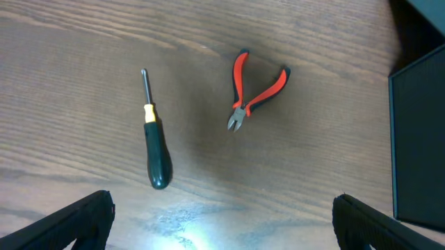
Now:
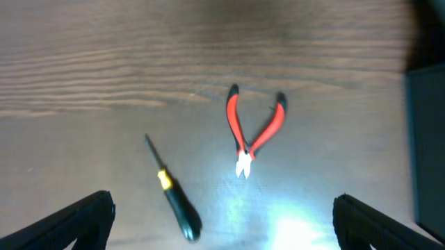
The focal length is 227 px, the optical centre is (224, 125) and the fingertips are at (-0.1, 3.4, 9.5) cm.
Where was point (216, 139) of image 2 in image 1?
[215, 92]
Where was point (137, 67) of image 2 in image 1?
[160, 12]
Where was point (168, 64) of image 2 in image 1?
[191, 17]
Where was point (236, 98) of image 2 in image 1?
[245, 57]
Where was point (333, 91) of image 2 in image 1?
[330, 76]
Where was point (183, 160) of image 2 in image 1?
[175, 102]
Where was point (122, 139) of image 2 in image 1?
[120, 67]
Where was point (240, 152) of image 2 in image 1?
[237, 104]
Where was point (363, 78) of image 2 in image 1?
[356, 73]
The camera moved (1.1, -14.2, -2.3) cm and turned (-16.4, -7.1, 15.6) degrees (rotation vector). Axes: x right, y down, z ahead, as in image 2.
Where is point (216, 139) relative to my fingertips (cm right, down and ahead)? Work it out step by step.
Same point in image 1: (215, 92)
Lens distortion: small
Corrected for the turn = (215, 92) rotated by (16.4, 7.1, -15.6) degrees = (225, 22)
Disparity in y = 22 - 139 = -117 px
Pixels from centre = 22 - 125 = -103 px
Depth = (focal length * move down - pixels from centre * move ahead) / disparity = (227 * (-14.2) - (-103) * (-2.3)) / (-117) = (-3223.4 - 236.9) / (-117) = -3460.3 / (-117) = 29.6 cm
Right of the camera = (x - centre x) * depth / focal length = (216 - 224) * 29.6 / 227 = -1.0 cm
Down from the camera = (y - centre y) * depth / focal length = (139 - 125) * 29.6 / 227 = 1.8 cm
Offset = (right, down, depth) - fingertips = (-1.0, 1.8, 29.6) - (-0.1, 3.4, 9.5) = (-0.9, -1.6, 20.1) cm
Between the fingers? no
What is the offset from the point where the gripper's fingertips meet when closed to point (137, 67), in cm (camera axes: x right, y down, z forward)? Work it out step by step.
Same point in image 1: (160, 12)
Lens distortion: small
Corrected for the turn = (160, 12) rotated by (16.4, 7.1, -15.6) degrees = (138, -54)
Disparity in y = -54 - 67 = -121 px
Pixels from centre = -54 - 125 = -179 px
Depth = (focal length * move down - pixels from centre * move ahead) / disparity = (227 * (-14.2) - (-179) * (-2.3)) / (-121) = (-3223.4 - 411.7) / (-121) = -3635.1 / (-121) = 30.0 cm
Right of the camera = (x - centre x) * depth / focal length = (137 - 224) * 30.0 / 227 = -11.5 cm
Down from the camera = (y - centre y) * depth / focal length = (67 - 125) * 30.0 / 227 = -7.7 cm
Offset = (right, down, depth) - fingertips = (-11.5, -7.7, 30.0) - (-0.1, 3.4, 9.5) = (-11.4, -11.1, 20.5) cm
Between the fingers? no
